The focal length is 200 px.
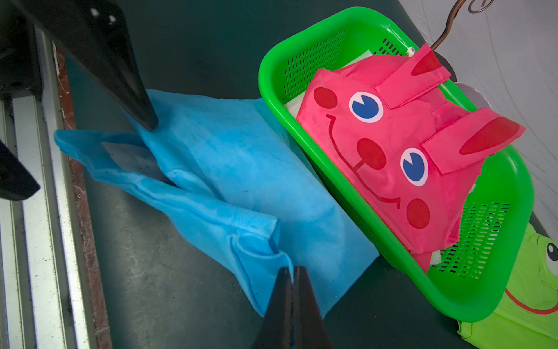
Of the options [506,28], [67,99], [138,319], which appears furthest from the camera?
[506,28]

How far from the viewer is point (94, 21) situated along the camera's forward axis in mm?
111

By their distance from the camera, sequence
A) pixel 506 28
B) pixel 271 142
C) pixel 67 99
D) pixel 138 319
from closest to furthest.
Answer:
pixel 271 142 → pixel 138 319 → pixel 67 99 → pixel 506 28

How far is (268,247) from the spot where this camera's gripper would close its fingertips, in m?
0.017

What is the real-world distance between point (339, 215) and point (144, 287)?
0.778 ft

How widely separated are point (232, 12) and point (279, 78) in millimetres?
238

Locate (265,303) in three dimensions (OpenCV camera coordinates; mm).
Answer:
(-8, 63, 100)

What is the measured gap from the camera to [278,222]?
109 mm

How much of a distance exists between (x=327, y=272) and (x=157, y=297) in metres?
0.209

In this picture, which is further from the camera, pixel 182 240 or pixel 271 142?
pixel 182 240

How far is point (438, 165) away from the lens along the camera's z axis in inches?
10.78

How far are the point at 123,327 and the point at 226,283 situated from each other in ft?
0.368

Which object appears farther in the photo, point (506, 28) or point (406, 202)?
point (506, 28)

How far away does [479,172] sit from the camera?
0.958 feet

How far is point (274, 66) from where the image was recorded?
24.9 cm

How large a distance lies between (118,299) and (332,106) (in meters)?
0.336

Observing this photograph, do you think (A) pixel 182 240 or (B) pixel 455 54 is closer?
(A) pixel 182 240

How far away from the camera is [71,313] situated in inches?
8.21

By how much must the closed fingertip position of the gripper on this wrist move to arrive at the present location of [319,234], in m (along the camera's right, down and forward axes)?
(0.029, -0.005, 0.059)

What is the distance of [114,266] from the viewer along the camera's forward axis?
228 millimetres

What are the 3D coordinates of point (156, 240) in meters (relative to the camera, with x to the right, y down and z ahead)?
(-0.157, 0.080, 0.246)

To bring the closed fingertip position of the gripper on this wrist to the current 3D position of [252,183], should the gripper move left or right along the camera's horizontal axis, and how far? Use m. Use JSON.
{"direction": "left", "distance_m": 0.026}

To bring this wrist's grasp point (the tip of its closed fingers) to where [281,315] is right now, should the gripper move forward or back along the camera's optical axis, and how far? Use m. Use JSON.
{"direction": "back", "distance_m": 0.026}

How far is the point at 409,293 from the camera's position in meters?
0.299

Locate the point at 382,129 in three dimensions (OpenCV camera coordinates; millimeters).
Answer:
(138, -54, 268)

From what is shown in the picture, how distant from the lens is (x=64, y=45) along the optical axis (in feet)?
0.351

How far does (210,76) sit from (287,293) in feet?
1.142
